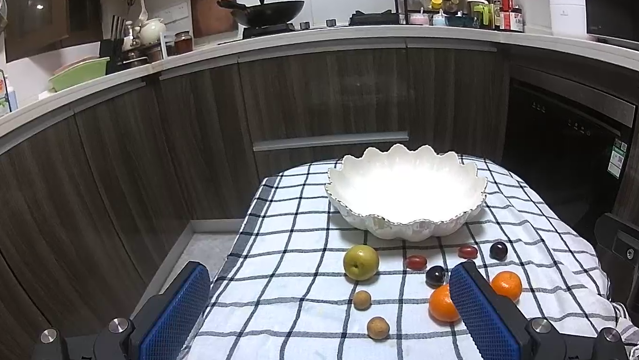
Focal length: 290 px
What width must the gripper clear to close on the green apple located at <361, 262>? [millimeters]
46 mm

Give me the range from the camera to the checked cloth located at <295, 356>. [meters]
0.276 m

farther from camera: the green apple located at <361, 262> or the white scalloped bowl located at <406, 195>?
the white scalloped bowl

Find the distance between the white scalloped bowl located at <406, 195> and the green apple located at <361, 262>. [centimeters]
23.5 cm

